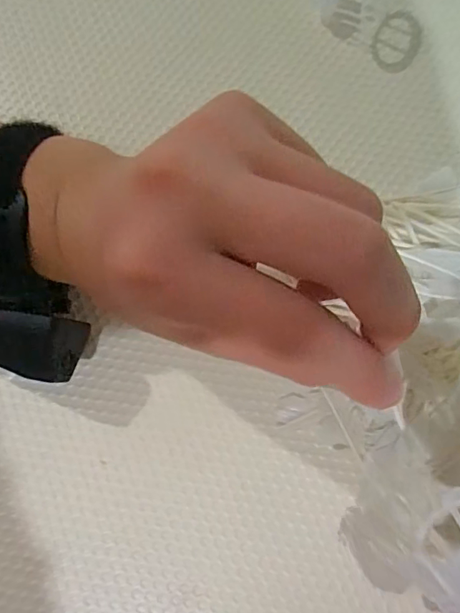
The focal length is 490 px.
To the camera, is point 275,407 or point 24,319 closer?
point 24,319

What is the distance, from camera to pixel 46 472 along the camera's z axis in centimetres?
24.0

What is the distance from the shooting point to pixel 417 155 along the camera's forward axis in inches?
10.68

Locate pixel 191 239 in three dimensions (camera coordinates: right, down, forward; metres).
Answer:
(-0.010, -0.017, 0.126)

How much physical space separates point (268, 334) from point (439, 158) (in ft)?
0.654

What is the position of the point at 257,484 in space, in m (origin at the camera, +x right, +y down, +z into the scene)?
(0.014, 0.087, 0.238)

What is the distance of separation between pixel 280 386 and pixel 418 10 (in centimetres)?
24.0

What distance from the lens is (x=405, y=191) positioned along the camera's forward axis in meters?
0.266

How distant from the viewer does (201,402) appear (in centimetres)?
24.6

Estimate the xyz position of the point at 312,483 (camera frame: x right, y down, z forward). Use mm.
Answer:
(40, 86, 237)

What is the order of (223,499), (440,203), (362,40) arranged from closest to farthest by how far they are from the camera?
(223,499), (440,203), (362,40)

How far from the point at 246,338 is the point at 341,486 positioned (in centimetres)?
14.1

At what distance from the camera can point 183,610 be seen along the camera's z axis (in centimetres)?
22.7

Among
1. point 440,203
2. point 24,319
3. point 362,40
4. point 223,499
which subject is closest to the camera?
point 24,319

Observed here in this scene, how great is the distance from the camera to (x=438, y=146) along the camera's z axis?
272 mm

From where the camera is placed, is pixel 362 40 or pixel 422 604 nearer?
pixel 422 604

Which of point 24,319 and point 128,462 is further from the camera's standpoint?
point 128,462

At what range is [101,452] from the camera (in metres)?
0.242

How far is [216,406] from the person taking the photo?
246 millimetres

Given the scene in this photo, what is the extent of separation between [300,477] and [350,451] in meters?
0.028

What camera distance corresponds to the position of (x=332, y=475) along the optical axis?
23.7 centimetres

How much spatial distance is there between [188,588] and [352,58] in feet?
0.978

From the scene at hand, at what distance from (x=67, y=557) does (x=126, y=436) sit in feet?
0.196
